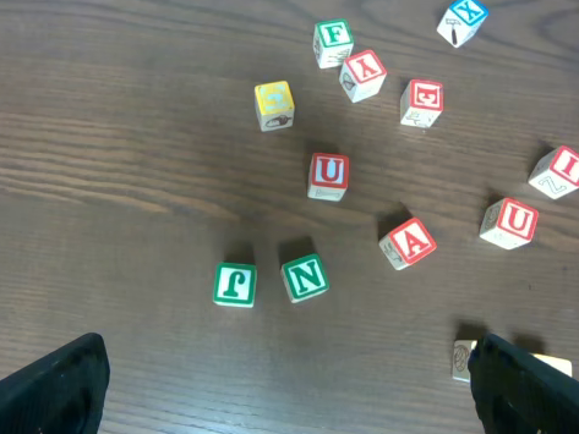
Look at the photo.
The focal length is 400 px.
Q: Give me the depth of the spot at <159, 391>. Reply in plain English.
A: The spot at <159, 391> sits 304 millimetres from the camera.
Q: Next: the spot at <491, 49> or the spot at <298, 285>, which is closer to the camera? Reply in plain English.
A: Of the spot at <491, 49> and the spot at <298, 285>, the shallower in depth is the spot at <298, 285>.
Q: Check which of the spot at <457, 88> and the spot at <118, 245> is farther from the camera. Reply in plain English.
A: Of the spot at <457, 88> and the spot at <118, 245>, the more remote from the camera is the spot at <457, 88>.
